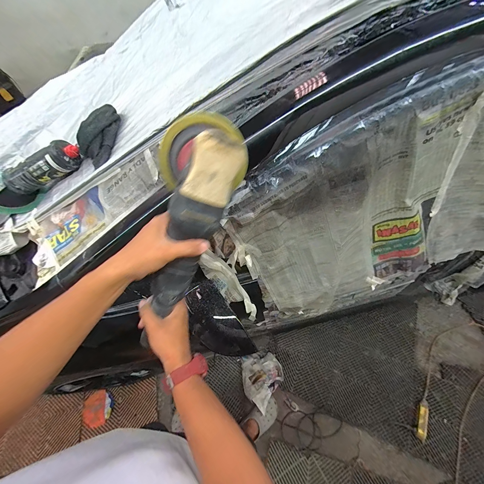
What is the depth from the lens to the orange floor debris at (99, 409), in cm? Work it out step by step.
Opposite edges: (97, 390), (97, 428)
Real span across the line of sight: about 20.7 cm
Apparent span = 428 - 390 = 38 px
Focal length: about 230 px
Depth = focal length * real span / apparent span = 230 * 20.7 / 38 = 125.3 cm
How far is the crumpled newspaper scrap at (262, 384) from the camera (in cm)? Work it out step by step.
Opposite edges: (257, 353), (263, 415)
Real span across the line of sight: about 35.2 cm
Apparent span = sqrt((263 - 257)^2 + (415 - 353)^2) = 62 px
Depth = focal length * real span / apparent span = 230 * 35.2 / 62 = 130.6 cm
